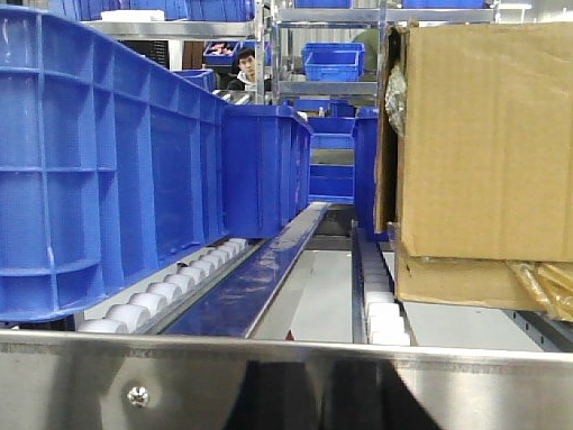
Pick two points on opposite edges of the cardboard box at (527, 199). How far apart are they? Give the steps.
True size ≈ 18.6 cm
Opposite edges: (527, 25), (527, 308)
Apparent size = 308 - 25 = 283 px
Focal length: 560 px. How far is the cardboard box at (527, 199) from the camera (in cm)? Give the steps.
Depth = focal length × true size / apparent size = 560 × 18.6 / 283 = 36.8 cm
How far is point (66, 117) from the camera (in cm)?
32.1
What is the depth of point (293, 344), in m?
0.245
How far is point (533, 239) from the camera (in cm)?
38.0
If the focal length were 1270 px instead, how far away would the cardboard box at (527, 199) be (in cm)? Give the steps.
Depth = focal length × true size / apparent size = 1270 × 18.6 / 283 = 83.5 cm
